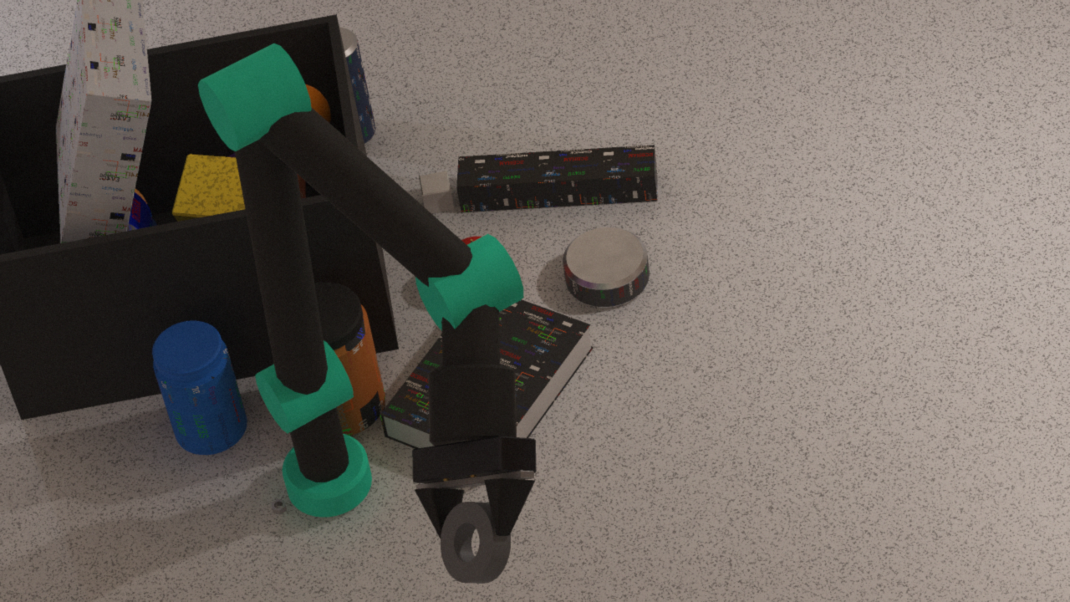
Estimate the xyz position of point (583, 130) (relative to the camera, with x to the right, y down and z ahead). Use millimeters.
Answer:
(51, -181, 2940)

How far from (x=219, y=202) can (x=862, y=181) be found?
2.175ft

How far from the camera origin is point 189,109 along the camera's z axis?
2.820 metres

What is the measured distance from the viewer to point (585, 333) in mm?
2705

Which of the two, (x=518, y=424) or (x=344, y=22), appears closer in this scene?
(x=518, y=424)

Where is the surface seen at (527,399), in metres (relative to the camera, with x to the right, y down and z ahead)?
(-0.007, 0.094, 2.649)

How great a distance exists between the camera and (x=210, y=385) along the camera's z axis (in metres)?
2.616

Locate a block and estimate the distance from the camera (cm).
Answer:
(436,191), 285.8 cm

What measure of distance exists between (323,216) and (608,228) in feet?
1.073

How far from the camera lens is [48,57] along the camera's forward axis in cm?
311.2

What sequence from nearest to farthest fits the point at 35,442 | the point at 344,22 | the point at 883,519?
the point at 883,519, the point at 35,442, the point at 344,22

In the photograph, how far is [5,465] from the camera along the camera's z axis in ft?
8.889

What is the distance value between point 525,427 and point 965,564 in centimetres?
43.9

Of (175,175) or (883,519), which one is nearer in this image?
(883,519)

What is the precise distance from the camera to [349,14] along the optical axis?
310.5 cm

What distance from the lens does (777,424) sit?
263.9 centimetres

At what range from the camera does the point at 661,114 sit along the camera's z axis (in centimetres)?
294.3

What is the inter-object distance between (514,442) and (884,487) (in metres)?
0.487
